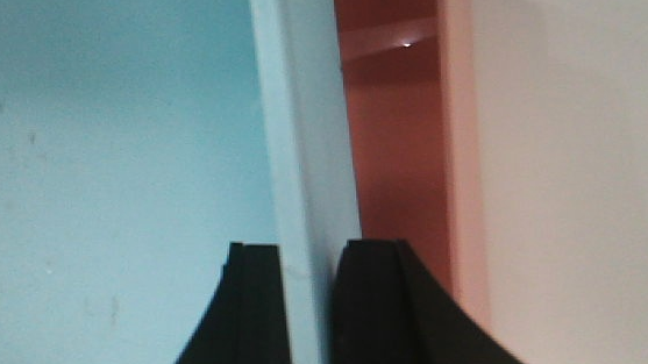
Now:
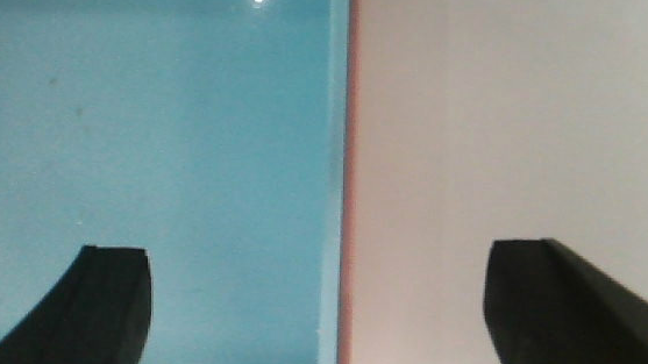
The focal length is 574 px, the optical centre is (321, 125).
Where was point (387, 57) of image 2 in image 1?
[518, 87]
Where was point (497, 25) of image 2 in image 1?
[625, 36]
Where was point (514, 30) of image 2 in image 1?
[645, 38]
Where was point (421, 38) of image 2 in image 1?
[549, 63]
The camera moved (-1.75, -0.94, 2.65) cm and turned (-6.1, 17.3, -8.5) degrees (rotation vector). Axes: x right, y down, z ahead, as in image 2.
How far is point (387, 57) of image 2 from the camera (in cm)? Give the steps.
Match in image 1: (518, 87)
Lens distortion: small
With the camera's turn undone = (518, 87) rotated by (6.1, -17.3, 8.5) degrees = (347, 44)
Shift in x = 347 − 387 = -40 px
Pixels from centre = 347 − 321 = 26 px
Depth = (focal length × move right − pixels from centre × move ahead) ÷ shift = (574 × (-1.75) − 26 × 2.65) ÷ (-40) = (-1004.5 − 68.9) ÷ (-40) = -1073.4 ÷ (-40) = 26.8 cm
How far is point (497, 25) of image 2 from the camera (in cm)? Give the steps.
Match in image 1: (625, 36)
Lens distortion: small
With the camera's turn undone = (625, 36) rotated by (6.1, -17.3, 8.5) degrees = (445, 15)
Shift in x = 445 − 497 = -52 px
Pixels from centre = 445 − 321 = 124 px
Depth = (focal length × move right − pixels from centre × move ahead) ÷ shift = (574 × (-1.75) − 124 × 2.65) ÷ (-52) = (-1004.5 − 328.6) ÷ (-52) = -1333.1 ÷ (-52) = 25.6 cm
